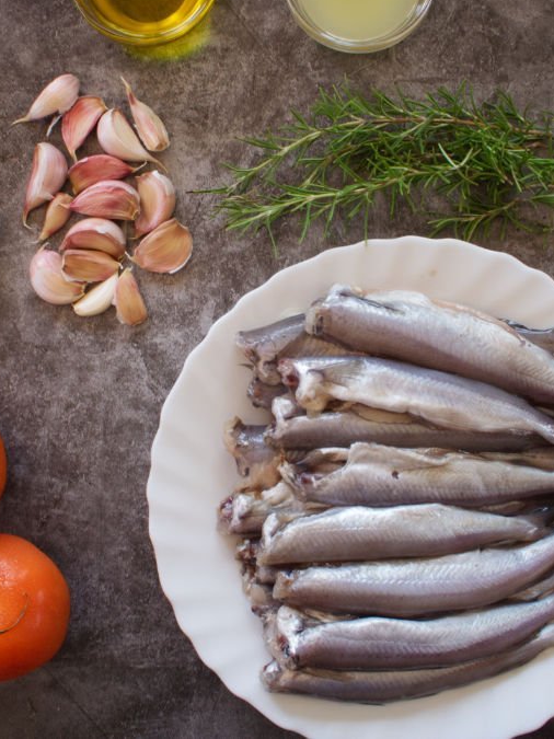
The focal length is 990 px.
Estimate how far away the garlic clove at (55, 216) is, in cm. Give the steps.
Opposite edges: (60, 192), (47, 239)
True span ≈ 2.6 cm
Apparent span = sqrt((60 - 47)^2 + (239 - 192)^2) = 49 px
Distance from the camera = focal length * true span / apparent span = 990 * 2.6 / 49 = 52.5 cm
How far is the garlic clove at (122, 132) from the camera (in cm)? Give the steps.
Opposite edges: (107, 110), (142, 163)
True span ≈ 3.3 cm
Apparent span = sqrt((142 - 107)^2 + (163 - 110)^2) = 64 px
Distance from the camera = focal length * true span / apparent span = 990 * 3.3 / 64 = 51.0 cm
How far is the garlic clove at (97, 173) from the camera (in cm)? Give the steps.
Opposite edges: (71, 188), (132, 168)
True span ≈ 3.4 cm
Apparent span = sqrt((132 - 71)^2 + (188 - 168)^2) = 64 px
Distance from the camera = focal length * true span / apparent span = 990 * 3.4 / 64 = 52.6 cm
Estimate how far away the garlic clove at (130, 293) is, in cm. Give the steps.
Opposite edges: (122, 271), (140, 324)
True span ≈ 2.9 cm
Apparent span = sqrt((140 - 122)^2 + (324 - 271)^2) = 56 px
Distance from the camera = focal length * true span / apparent span = 990 * 2.9 / 56 = 51.3 cm
